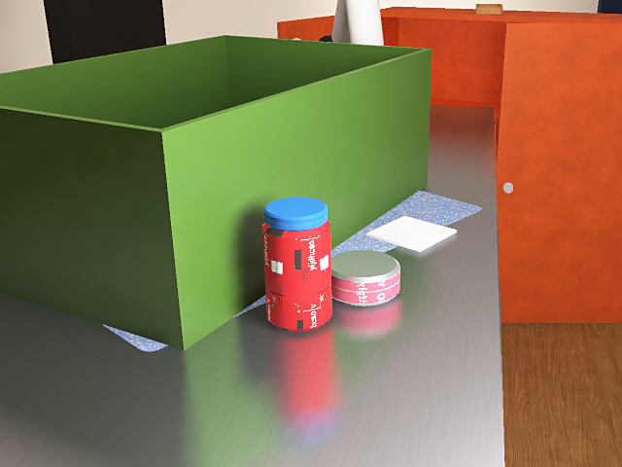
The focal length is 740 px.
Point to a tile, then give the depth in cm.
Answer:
[411, 233], 100.0 cm

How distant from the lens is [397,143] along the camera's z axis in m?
1.076

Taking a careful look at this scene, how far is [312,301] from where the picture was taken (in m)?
0.747

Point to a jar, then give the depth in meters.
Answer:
(297, 264), 0.729 meters

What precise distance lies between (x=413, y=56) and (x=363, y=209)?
24.3 centimetres

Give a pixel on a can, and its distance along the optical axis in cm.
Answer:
(364, 277), 79.9 cm

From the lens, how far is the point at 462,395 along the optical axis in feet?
2.124

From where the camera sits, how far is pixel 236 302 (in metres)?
0.797

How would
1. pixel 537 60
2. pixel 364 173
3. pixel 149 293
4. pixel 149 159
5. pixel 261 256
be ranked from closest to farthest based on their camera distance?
pixel 149 159, pixel 149 293, pixel 261 256, pixel 364 173, pixel 537 60

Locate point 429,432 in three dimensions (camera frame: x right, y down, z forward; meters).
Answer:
(0.097, 0.163, 0.600)

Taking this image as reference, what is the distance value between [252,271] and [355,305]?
0.119 m

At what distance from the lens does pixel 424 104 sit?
1.136m

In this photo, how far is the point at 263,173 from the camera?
31.43 inches

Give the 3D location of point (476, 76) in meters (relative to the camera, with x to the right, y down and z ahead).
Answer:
(0.492, -0.466, 2.166)

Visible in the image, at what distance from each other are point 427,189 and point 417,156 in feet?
0.216

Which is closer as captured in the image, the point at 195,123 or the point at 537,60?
the point at 195,123

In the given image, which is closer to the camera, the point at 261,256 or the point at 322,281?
the point at 322,281

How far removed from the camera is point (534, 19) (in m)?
1.876

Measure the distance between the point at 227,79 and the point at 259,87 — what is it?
6.7cm

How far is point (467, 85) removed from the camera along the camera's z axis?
7.177 ft
